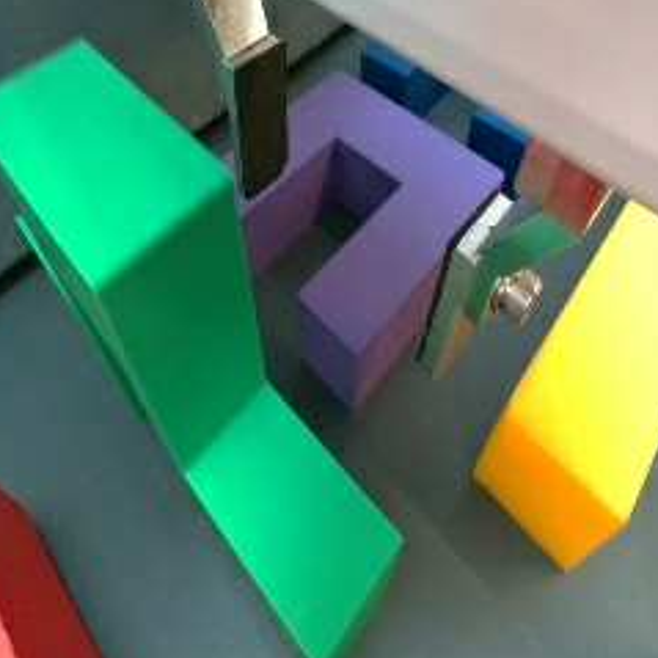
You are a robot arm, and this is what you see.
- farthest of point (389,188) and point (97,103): point (389,188)
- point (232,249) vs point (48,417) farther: point (48,417)
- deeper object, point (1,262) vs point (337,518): point (1,262)
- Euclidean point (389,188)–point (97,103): 13 centimeters
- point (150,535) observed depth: 15 centimeters
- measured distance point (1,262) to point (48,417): 7 centimeters
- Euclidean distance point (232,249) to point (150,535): 10 centimeters
